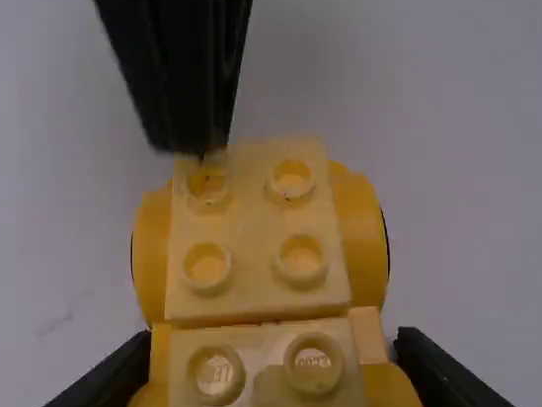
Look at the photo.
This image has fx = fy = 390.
The depth at the spot at (64, 155) is 14 cm.
The depth at the spot at (25, 288) is 11 cm.
The depth at the spot at (53, 277) is 12 cm.
The depth at the spot at (145, 118) is 6 cm.
The depth at the spot at (169, 305) is 7 cm.
The depth at the spot at (11, 180) is 13 cm.
